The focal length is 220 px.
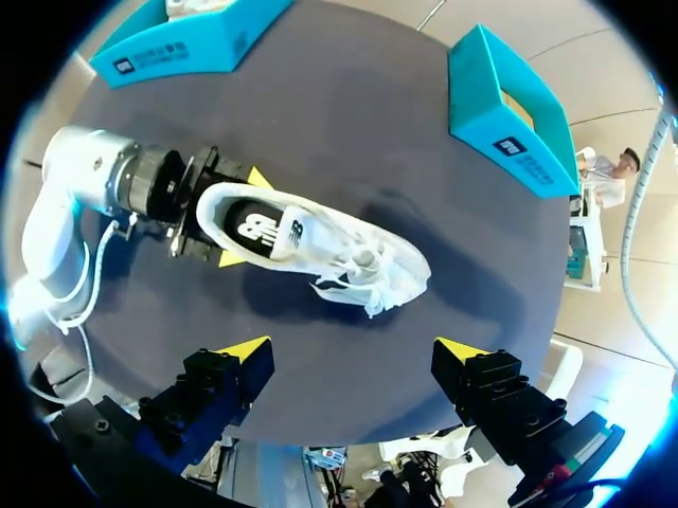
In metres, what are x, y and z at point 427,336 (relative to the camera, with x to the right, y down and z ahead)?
(0.130, 0.133, 0.361)

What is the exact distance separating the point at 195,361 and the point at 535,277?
683 millimetres

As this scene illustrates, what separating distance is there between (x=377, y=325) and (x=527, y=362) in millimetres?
589

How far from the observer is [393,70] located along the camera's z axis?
12.04 inches

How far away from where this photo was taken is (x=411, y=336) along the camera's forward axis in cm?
35.2

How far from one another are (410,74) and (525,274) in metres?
0.531

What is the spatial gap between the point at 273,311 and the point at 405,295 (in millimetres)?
177

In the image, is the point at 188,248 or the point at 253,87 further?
the point at 253,87

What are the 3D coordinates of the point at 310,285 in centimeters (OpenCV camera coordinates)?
(-5.7, 3.4, 29.9)

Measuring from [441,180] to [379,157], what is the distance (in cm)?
11.7

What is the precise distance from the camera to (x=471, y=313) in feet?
1.275

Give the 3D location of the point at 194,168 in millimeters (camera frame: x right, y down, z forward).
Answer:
(-179, -103, 188)

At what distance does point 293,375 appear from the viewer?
30.3 cm

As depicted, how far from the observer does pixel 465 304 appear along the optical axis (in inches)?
14.98

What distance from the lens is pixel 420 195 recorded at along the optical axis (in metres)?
0.335

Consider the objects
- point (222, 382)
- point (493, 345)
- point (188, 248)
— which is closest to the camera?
point (222, 382)

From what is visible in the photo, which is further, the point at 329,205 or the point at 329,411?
the point at 329,411

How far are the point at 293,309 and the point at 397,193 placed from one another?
0.751ft

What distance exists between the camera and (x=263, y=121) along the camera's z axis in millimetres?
261

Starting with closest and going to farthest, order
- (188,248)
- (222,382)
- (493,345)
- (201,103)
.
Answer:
(222,382)
(188,248)
(201,103)
(493,345)

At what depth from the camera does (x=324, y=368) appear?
1.034 feet

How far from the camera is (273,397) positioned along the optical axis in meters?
0.295

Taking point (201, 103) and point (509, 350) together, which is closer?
point (201, 103)
